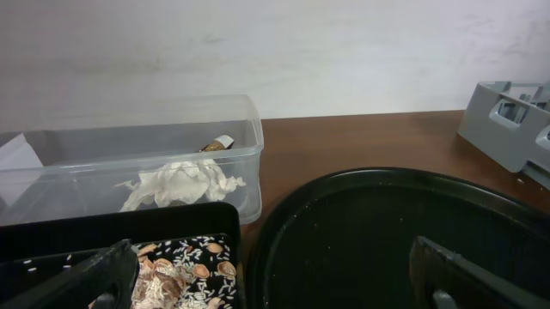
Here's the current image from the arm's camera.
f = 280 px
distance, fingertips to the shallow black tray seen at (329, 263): 22.3 cm
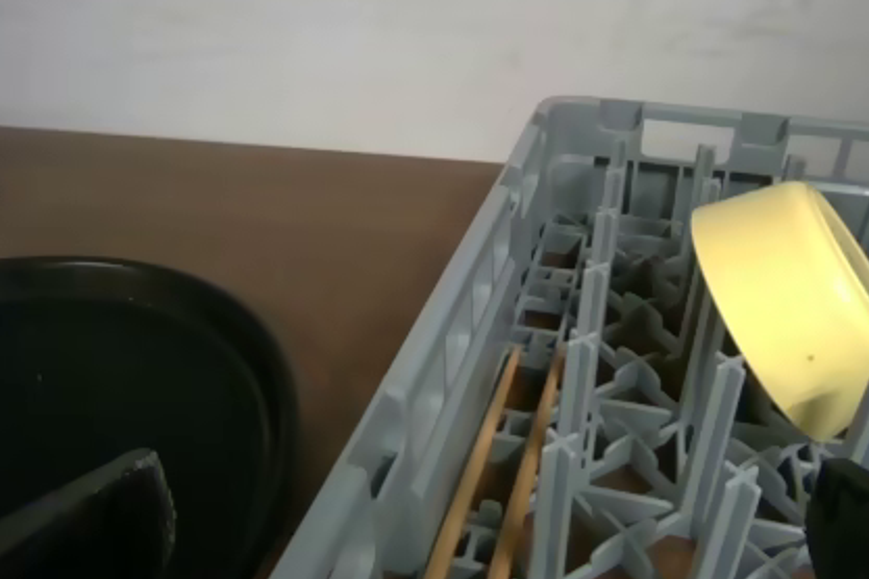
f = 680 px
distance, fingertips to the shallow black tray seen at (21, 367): 37.9 cm
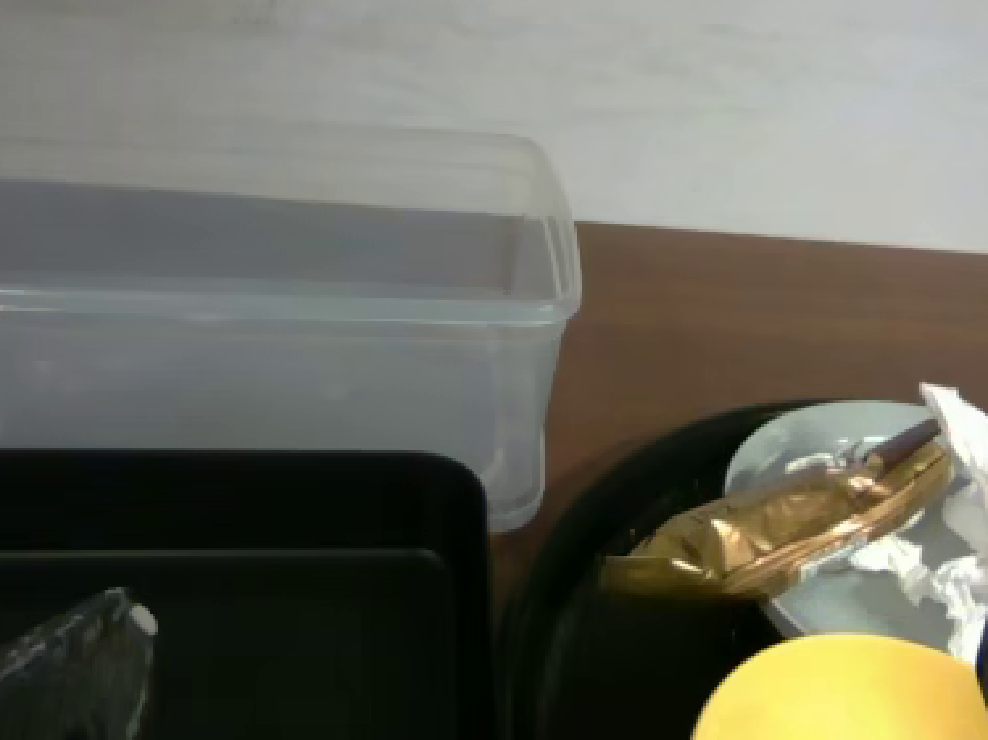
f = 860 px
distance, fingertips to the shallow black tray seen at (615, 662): 22.0 cm
